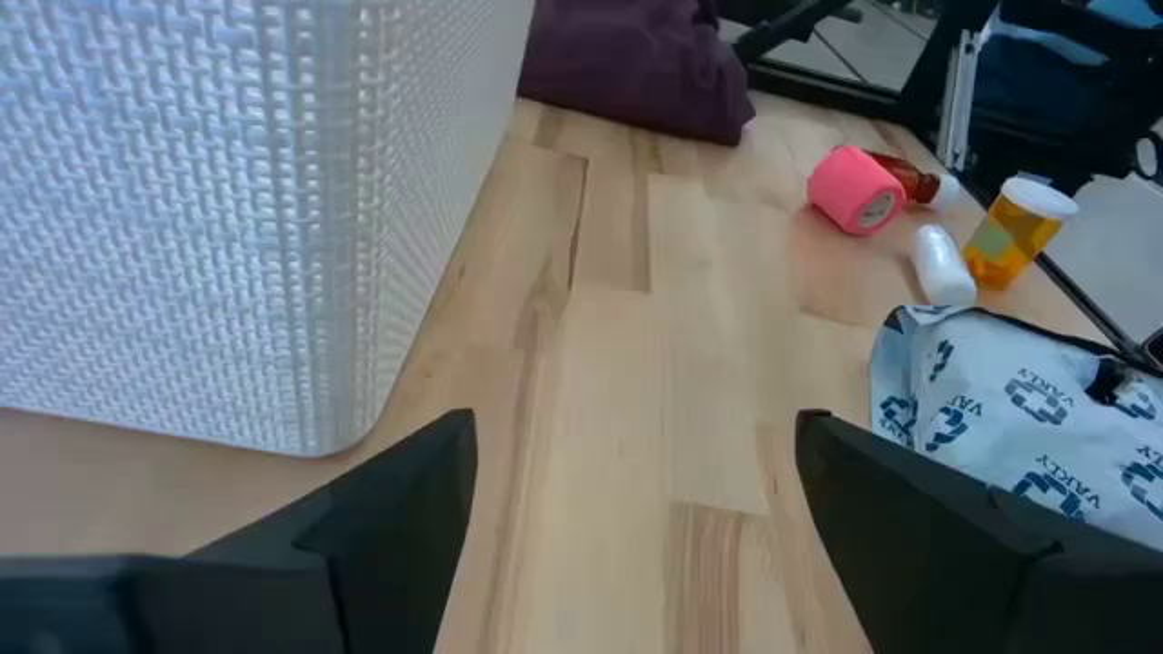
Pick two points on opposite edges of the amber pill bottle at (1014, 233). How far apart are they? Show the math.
Physical size ≈ 4.3 cm
Opposite edges: (988, 212), (1039, 254)
Apparent size = √((1039 − 988)² + (254 − 212)²) = 66 px
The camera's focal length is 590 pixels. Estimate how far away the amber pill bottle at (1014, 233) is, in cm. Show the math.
Distance from the camera = focal length × physical size ÷ apparent size = 590 × 4.3 ÷ 66 = 38.4 cm
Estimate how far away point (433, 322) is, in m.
0.26
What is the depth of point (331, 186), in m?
0.12
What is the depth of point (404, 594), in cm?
7.4
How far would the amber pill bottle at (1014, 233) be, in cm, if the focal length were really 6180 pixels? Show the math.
Distance from the camera = focal length × physical size ÷ apparent size = 6180 × 4.3 ÷ 66 = 402.6 cm
